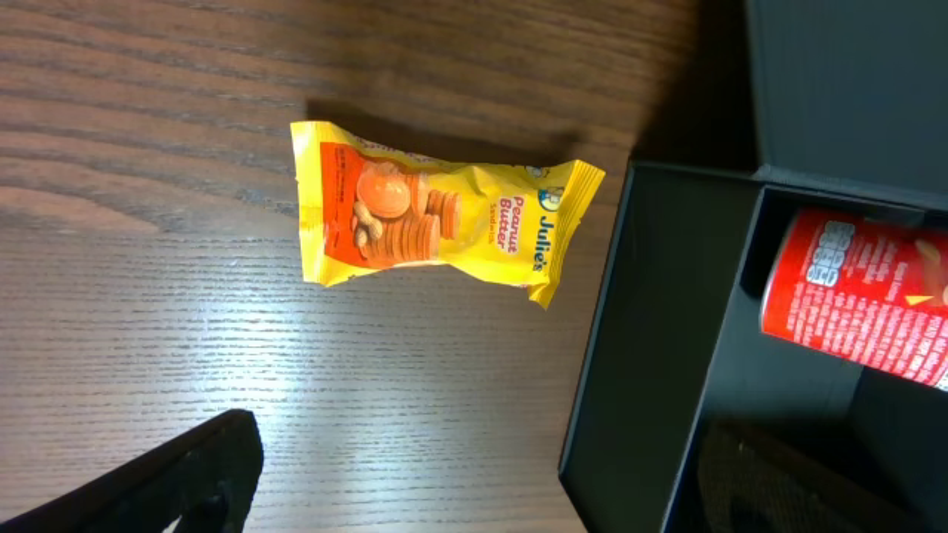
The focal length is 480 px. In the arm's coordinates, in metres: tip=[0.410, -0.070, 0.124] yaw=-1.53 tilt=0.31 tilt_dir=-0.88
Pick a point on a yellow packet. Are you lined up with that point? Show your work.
Yellow packet: at (400, 208)
Going straight down, the gripper lands at: (401, 263)
Offset right in the image ~ -0.003 m
Offset up in the image ~ 0.031 m
Image right, in the arm's axes = (cos(yaw), sin(yaw)) = (cos(-1.53), sin(-1.53)) = (0.041, -0.999)
Image up, in the arm's axes = (-sin(yaw), cos(yaw)) = (0.999, 0.041)
Move = offset right * image right + offset up * image up = -0.003 * (0.041, -0.999) + 0.031 * (0.999, 0.041) = (0.031, 0.004) m
New position = tip + move = (0.410, -0.070) + (0.031, 0.004) = (0.441, -0.066) m
Distance to move = sqrt(0.031**2 + 0.004**2) = 0.031 m
Lined up (within 0.02 m)? 0.031 >= 0.02, so no
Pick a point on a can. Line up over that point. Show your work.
Can: at (853, 304)
Going straight down, the gripper lands at: (401, 263)
Offset right in the image ~ 0.186 m
Offset up in the image ~ -0.010 m
Image right, in the arm's axes = (cos(yaw), sin(yaw)) = (cos(-1.53), sin(-1.53)) = (0.041, -0.999)
Image up, in the arm's axes = (-sin(yaw), cos(yaw)) = (0.999, 0.041)
Move = offset right * image right + offset up * image up = 0.186 * (0.041, -0.999) + (-0.010) * (0.999, 0.041) = (-0.002, -0.186) m
New position = tip + move = (0.410, -0.070) + (-0.002, -0.186) = (0.408, -0.256) m
Distance to move = sqrt((-0.002)**2 + (-0.186)**2) = 0.186 m
Already lined up (within 0.02 m)? 0.186 >= 0.02, so no
